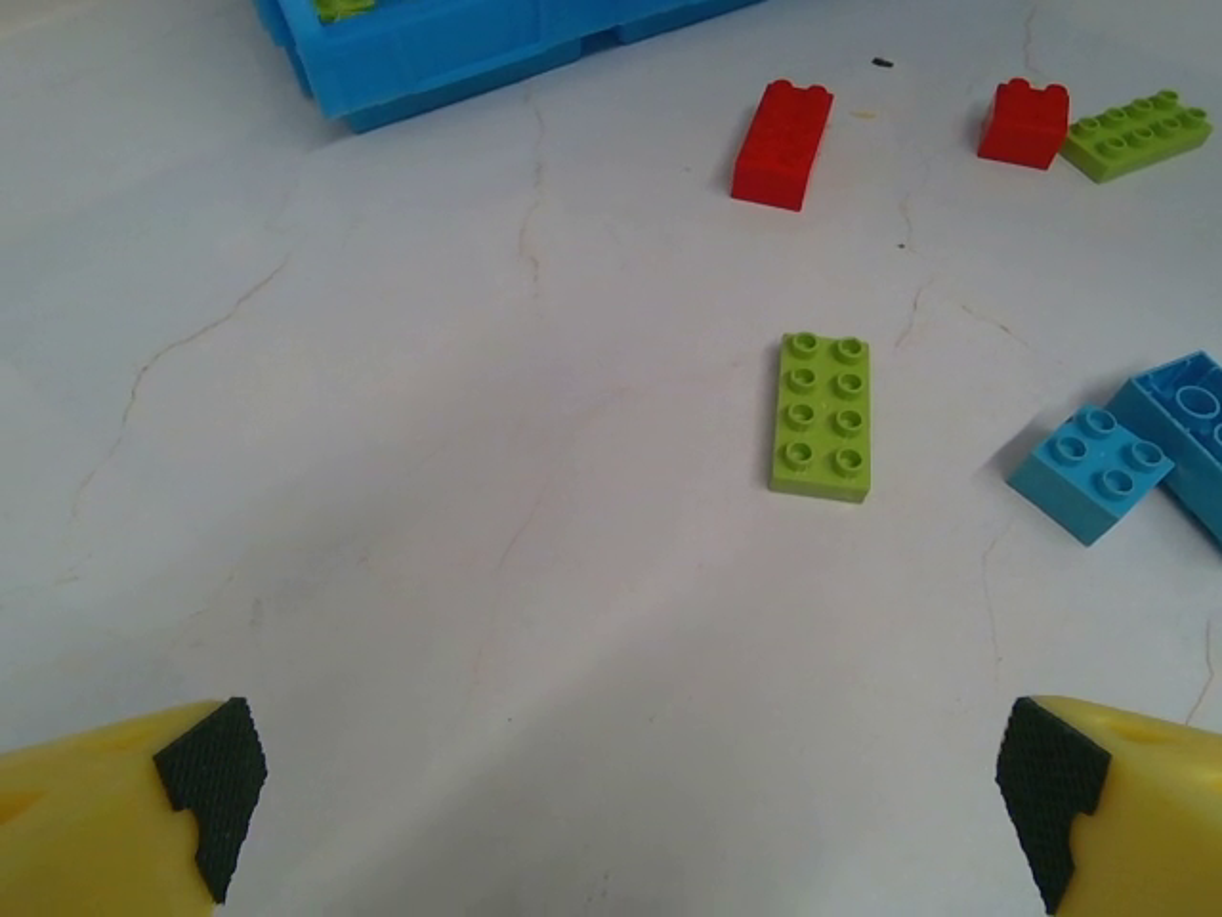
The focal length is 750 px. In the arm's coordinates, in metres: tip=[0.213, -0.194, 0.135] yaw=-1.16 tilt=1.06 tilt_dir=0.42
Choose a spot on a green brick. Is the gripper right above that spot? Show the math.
Green brick: at (821, 440)
Spot straight below the gripper: (630, 861)
Gap right in the picture ≈ 0.067 m
Gap up in the picture ≈ 0.124 m
Picture right, in the arm's axes = (cos(yaw), sin(yaw)) = (cos(-1.16), sin(-1.16)) = (0.399, -0.917)
Picture up, in the arm's axes = (-sin(yaw), cos(yaw)) = (0.917, 0.399)
Move = gap right × picture right + gap up × picture up = 0.067 × (0.399, -0.917) + 0.124 × (0.917, 0.399) = (0.140, -0.012) m
Target = tip + move = (0.213, -0.194) + (0.140, -0.012) = (0.353, -0.206) m
Distance to move = √(0.140² + (-0.012)²) = 0.141 m
Lined up (within 0.02 m)? 0.141 ≥ 0.02, so no
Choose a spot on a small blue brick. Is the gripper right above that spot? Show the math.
Small blue brick: at (1093, 469)
Spot straight below the gripper: (630, 861)
Gap right in the picture ≈ 0.146 m
Gap up in the picture ≈ 0.105 m
Picture right, in the arm's axes = (cos(yaw), sin(yaw)) = (cos(-1.16), sin(-1.16)) = (0.399, -0.917)
Picture up, in the arm's axes = (-sin(yaw), cos(yaw)) = (0.917, 0.399)
Move = gap right × picture right + gap up × picture up = 0.146 × (0.399, -0.917) + 0.105 × (0.917, 0.399) = (0.155, -0.092) m
Target = tip + move = (0.213, -0.194) + (0.155, -0.092) = (0.368, -0.286) m
Distance to move = √(0.155² + (-0.092)²) = 0.180 m
Lined up (within 0.02 m)? 0.180 ≥ 0.02, so no
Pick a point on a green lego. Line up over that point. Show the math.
Green lego: at (1110, 144)
Spot straight below the gripper: (630, 861)
Gap right in the picture ≈ 0.221 m
Gap up in the picture ≈ 0.281 m
Picture right, in the arm's axes = (cos(yaw), sin(yaw)) = (cos(-1.16), sin(-1.16)) = (0.399, -0.917)
Picture up, in the arm's axes = (-sin(yaw), cos(yaw)) = (0.917, 0.399)
Move = gap right × picture right + gap up × picture up = 0.221 × (0.399, -0.917) + 0.281 × (0.917, 0.399) = (0.346, -0.091) m
Target = tip + move = (0.213, -0.194) + (0.346, -0.091) = (0.559, -0.285) m
Distance to move = √(0.346² + (-0.091)²) = 0.358 m
Lined up before moving (within 0.02 m)? 0.358 ≥ 0.02, so no
